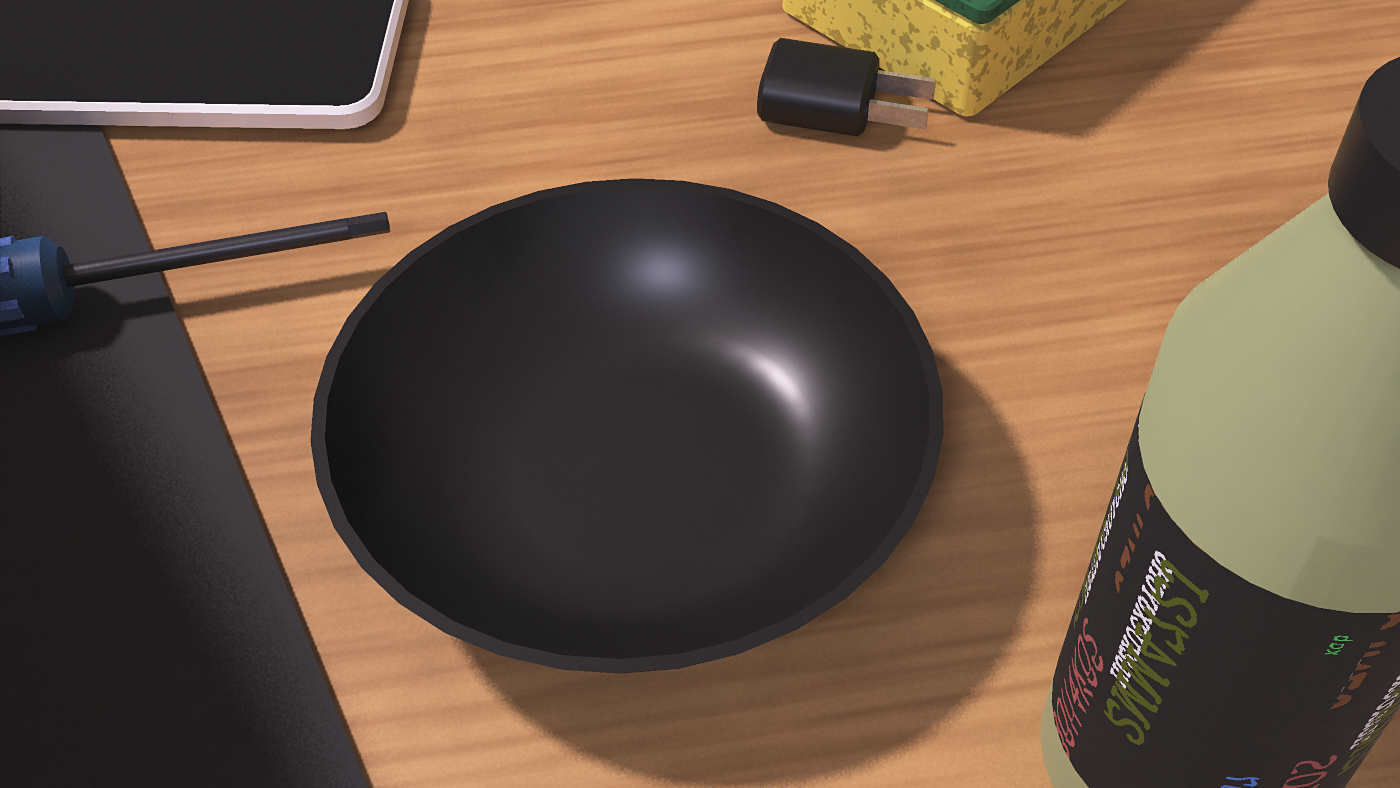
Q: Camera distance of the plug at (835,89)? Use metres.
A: 0.431
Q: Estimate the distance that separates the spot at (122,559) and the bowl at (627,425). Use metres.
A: 0.116
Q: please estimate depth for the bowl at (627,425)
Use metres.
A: 0.372
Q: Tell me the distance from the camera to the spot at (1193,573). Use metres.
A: 0.241
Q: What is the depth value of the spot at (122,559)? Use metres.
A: 0.352
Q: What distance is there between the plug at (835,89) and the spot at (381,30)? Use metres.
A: 0.132
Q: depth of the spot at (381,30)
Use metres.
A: 0.456
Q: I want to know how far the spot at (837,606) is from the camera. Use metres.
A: 0.345
